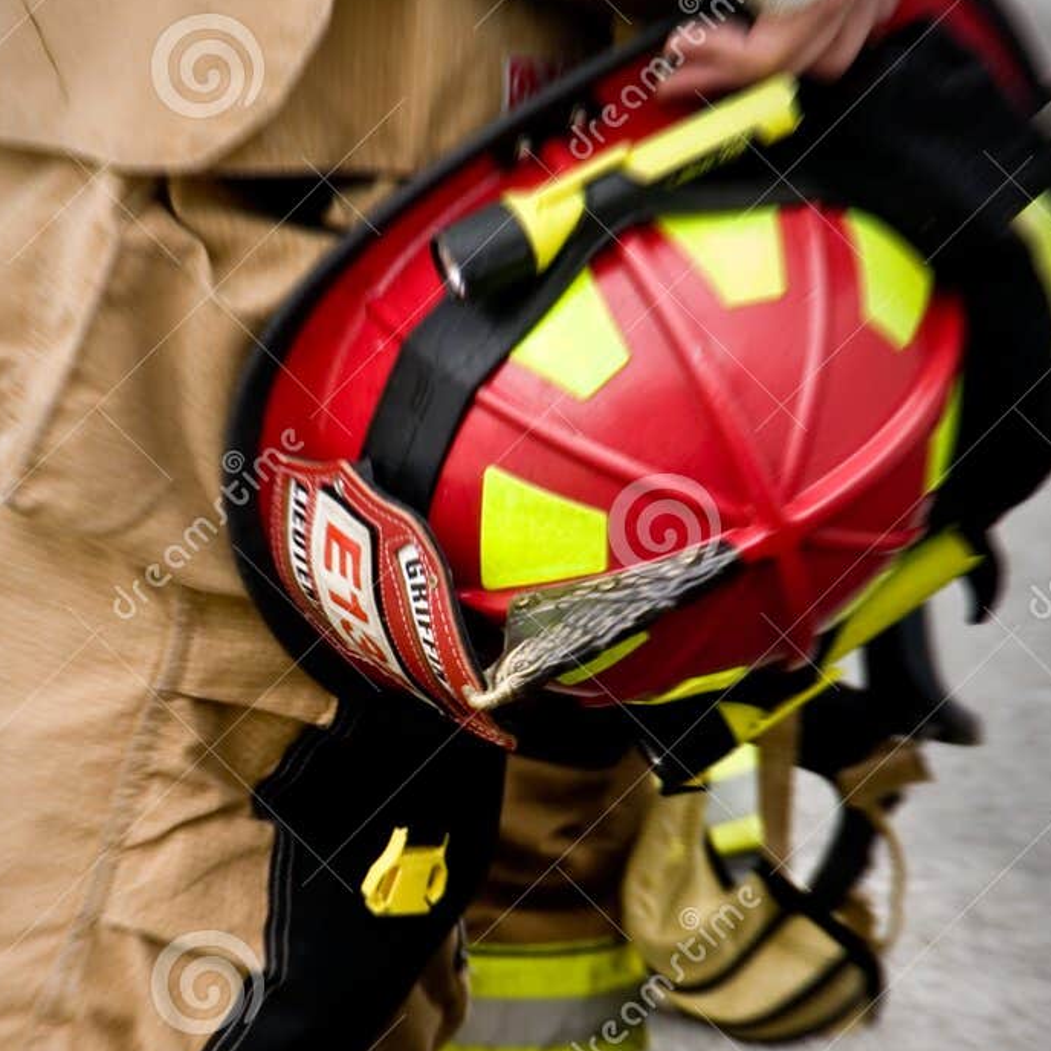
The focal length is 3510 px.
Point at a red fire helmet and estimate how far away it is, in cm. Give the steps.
Position in the image: (598, 413)
Edges: (242, 552), (934, 278)
Apparent size = √((934 - 242)² + (552 - 278)²) = 744 px
True size ≈ 29.1 cm
Depth = focal length × true size / apparent size = 3510 × 29.1 / 744 = 137.3 cm
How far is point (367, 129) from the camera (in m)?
1.400
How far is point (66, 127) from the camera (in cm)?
139.1
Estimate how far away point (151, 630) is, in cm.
145.0
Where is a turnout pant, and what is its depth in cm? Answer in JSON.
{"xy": [58, 934], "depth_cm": 144.5}
